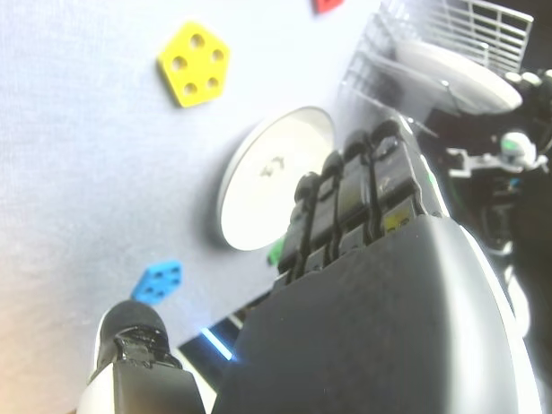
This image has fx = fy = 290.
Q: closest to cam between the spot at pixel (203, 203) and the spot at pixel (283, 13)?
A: the spot at pixel (283, 13)
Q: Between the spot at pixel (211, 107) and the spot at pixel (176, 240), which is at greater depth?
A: the spot at pixel (176, 240)
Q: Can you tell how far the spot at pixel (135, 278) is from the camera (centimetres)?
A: approx. 28.5 cm
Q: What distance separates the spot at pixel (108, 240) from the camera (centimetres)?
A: approx. 24.4 cm
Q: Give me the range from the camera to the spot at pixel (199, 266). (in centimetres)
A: approx. 35.6 cm
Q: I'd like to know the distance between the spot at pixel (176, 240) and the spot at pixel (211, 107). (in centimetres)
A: approx. 13.3 cm
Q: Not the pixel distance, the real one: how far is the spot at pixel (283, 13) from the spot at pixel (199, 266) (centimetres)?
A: approx. 27.1 cm
